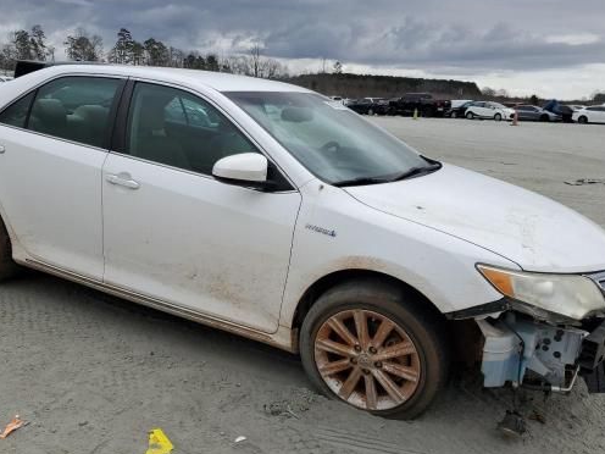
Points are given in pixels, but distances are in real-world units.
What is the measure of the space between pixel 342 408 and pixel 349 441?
27 centimetres

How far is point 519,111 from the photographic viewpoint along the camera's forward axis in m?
49.6

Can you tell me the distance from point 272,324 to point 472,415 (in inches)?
44.8

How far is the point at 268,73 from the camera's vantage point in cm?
7929

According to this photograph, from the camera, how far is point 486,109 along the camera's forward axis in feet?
156

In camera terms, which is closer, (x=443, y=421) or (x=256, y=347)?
(x=443, y=421)

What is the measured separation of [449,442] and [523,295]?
819 mm

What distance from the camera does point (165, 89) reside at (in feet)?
12.8

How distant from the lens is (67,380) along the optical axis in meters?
3.43

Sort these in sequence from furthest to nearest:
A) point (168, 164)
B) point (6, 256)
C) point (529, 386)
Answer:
point (6, 256) > point (168, 164) > point (529, 386)

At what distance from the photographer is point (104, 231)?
3859mm

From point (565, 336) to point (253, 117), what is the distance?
1937mm

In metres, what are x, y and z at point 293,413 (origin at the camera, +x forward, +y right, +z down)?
(3.27, -0.05, 0.95)

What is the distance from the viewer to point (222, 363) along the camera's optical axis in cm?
377

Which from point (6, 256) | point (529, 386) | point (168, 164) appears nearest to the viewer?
point (529, 386)

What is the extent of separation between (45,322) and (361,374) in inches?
84.8

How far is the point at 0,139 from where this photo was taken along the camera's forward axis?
430cm

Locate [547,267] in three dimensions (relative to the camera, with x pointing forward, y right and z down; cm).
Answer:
(294, 109, 18)

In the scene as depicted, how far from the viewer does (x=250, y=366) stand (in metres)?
3.76

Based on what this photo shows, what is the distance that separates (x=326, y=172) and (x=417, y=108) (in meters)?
48.5

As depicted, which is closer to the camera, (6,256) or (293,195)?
(293,195)

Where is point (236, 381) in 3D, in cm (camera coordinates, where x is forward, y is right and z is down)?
(357, -37, 86)
